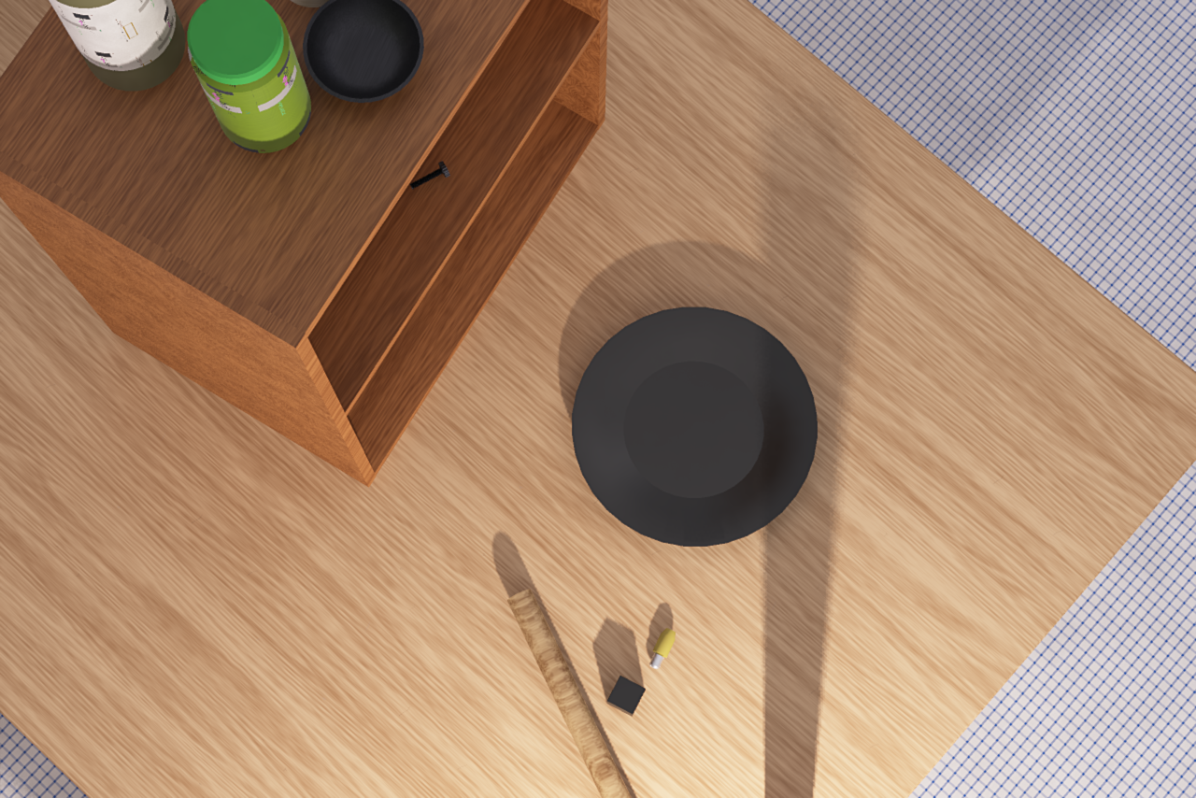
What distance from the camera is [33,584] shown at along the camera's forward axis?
201.9cm

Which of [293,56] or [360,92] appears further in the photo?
[360,92]

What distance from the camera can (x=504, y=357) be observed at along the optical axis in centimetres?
207.3

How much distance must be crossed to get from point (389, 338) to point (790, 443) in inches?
17.65

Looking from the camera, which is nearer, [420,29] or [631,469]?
[420,29]

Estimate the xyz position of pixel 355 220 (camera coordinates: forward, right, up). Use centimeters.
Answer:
(154.9, -17.7, 13.1)

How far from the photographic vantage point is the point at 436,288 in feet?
6.810

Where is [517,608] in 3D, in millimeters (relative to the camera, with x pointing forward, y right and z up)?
(1993, -76, -197)

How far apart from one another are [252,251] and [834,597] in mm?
738

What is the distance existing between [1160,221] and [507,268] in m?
1.083

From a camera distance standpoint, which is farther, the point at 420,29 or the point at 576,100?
the point at 576,100

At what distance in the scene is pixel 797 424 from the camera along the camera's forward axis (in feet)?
6.705

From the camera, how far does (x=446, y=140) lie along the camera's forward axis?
183.7 centimetres

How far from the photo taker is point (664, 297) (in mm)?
2088

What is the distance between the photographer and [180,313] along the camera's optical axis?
1.695m

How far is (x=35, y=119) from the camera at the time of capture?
5.135 feet

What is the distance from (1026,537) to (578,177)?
22.21 inches
